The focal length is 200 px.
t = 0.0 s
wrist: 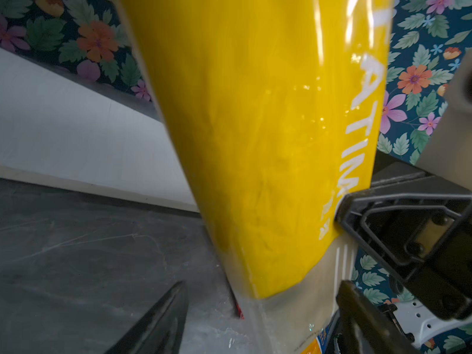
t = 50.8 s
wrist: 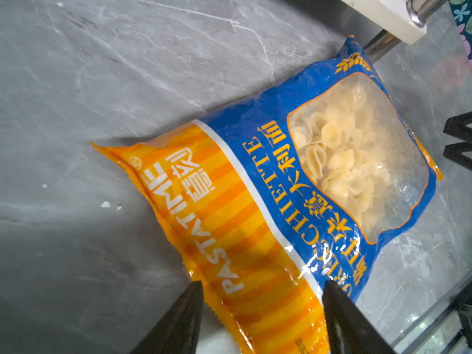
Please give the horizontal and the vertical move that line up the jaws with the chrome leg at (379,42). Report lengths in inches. 5.6 in right and 4.7 in up should do it.
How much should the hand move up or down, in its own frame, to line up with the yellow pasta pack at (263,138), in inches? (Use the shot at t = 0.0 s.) A correction of 2.9 in up.
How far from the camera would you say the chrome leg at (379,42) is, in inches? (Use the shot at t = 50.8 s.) About 9.5 in from the camera.
